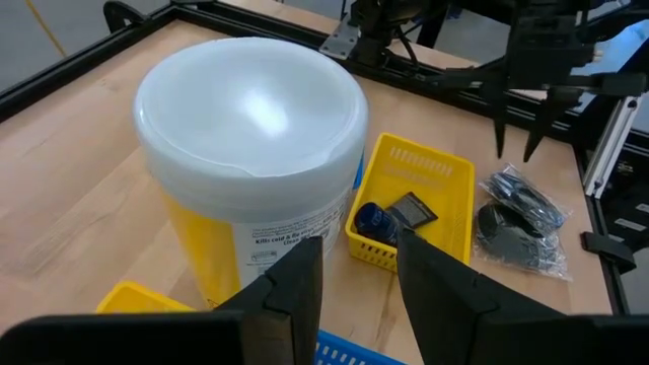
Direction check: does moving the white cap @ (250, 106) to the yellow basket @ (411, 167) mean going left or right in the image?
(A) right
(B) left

A

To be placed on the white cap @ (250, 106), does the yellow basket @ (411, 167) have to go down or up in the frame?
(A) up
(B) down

A

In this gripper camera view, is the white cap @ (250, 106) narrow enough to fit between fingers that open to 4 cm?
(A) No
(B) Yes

A

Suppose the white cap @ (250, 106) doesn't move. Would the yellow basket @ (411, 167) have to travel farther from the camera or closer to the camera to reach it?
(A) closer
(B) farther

A

